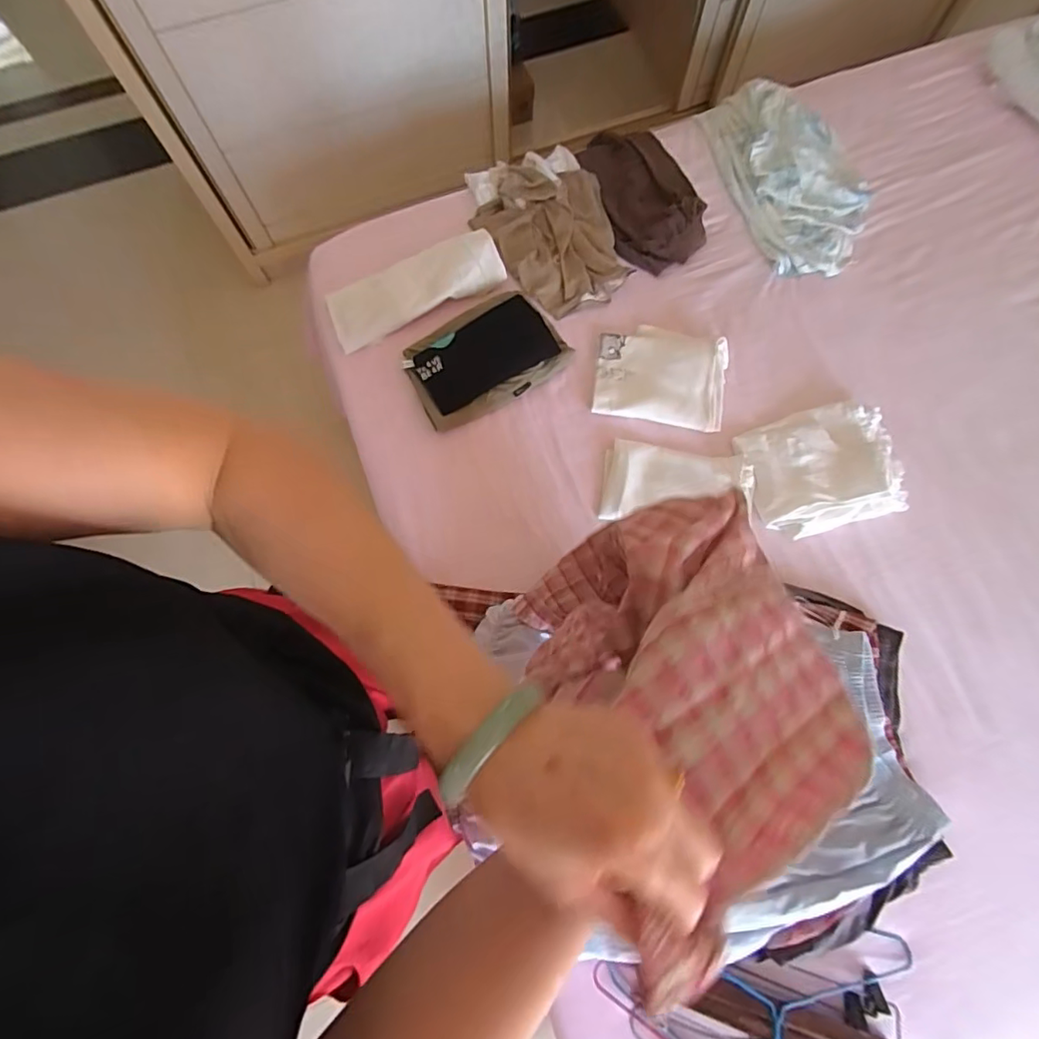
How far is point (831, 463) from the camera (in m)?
0.895
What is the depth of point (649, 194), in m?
1.079
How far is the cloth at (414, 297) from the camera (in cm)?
103.1
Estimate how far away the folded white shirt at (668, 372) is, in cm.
99.0
